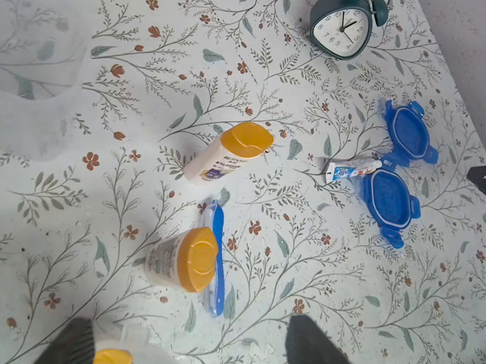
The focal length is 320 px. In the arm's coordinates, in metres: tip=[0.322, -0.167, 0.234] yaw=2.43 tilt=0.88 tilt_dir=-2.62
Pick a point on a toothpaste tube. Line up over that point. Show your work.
Toothpaste tube: at (341, 170)
Spot straight below the gripper: (108, 294)
Gap right in the image ≈ 0.287 m
Gap up in the image ≈ 0.137 m
Image right, in the arm's axes = (cos(yaw), sin(yaw)) = (cos(2.43), sin(2.43)) = (-0.757, 0.653)
Image up, in the arm's axes = (-sin(yaw), cos(yaw)) = (-0.653, -0.757)
Move = gap right * image right + gap up * image up = 0.287 * (-0.757, 0.653) + 0.137 * (-0.653, -0.757) = (-0.307, 0.084) m
Target = tip + move = (0.322, -0.167) + (-0.307, 0.084) = (0.015, -0.083) m
Distance to move = sqrt((-0.307)^2 + 0.084^2) = 0.318 m
Lined up to begin with (within 0.02 m)? 0.318 >= 0.02, so no
